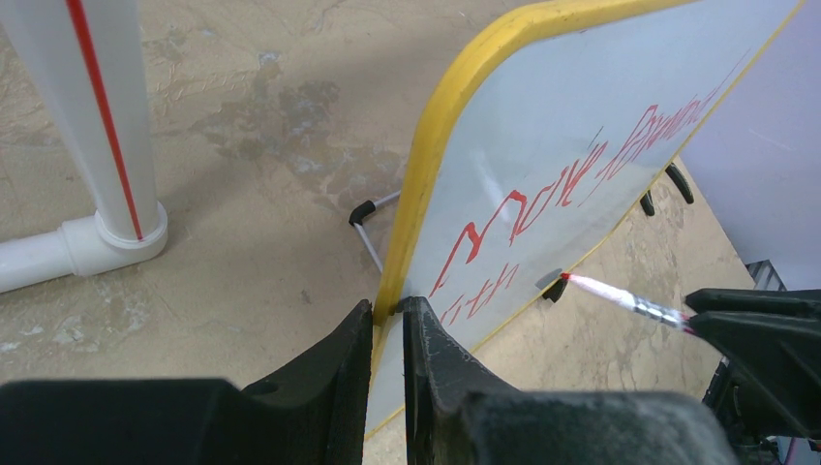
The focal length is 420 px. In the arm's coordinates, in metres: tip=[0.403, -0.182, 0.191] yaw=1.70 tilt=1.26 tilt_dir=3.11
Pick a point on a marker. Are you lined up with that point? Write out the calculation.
Marker: at (668, 320)
Where the gripper would land if lowered straight down: (394, 304)
Gap right in the picture ≈ 0.164 m
Gap up in the picture ≈ 0.009 m, after correcting for the viewing angle (in raw pixels, the point is below the landing spot)
Picture right, in the arm's axes = (cos(yaw), sin(yaw)) = (cos(1.70), sin(1.70)) = (-0.129, 0.992)
Picture up, in the arm's axes = (-sin(yaw), cos(yaw)) = (-0.992, -0.129)
Move = gap right × picture right + gap up × picture up = 0.164 × (-0.129, 0.992) + 0.009 × (-0.992, -0.129) = (-0.030, 0.162) m
Goal = tip + move = (0.403, -0.182) + (-0.030, 0.162) = (0.373, -0.020) m
Distance to move = √((-0.030)² + 0.162²) = 0.165 m
Lined up (within 0.02 m)? 0.165 ≥ 0.02, so no
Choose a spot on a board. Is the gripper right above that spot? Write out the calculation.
Board: at (577, 92)
Where the gripper would land if lowered straight down: (394, 304)
Gap right in the picture ≈ 0.026 m
Gap up in the picture ≈ 0.052 m
Picture right, in the arm's axes = (cos(yaw), sin(yaw)) = (cos(1.70), sin(1.70)) = (-0.129, 0.992)
Picture up, in the arm's axes = (-sin(yaw), cos(yaw)) = (-0.992, -0.129)
Move = gap right × picture right + gap up × picture up = 0.026 × (-0.129, 0.992) + 0.052 × (-0.992, -0.129) = (-0.055, 0.019) m
Goal = tip + move = (0.403, -0.182) + (-0.055, 0.019) = (0.348, -0.163) m
Distance to move = √((-0.055)² + 0.019²) = 0.058 m
Lined up (within 0.02 m)? 0.058 ≥ 0.02, so no
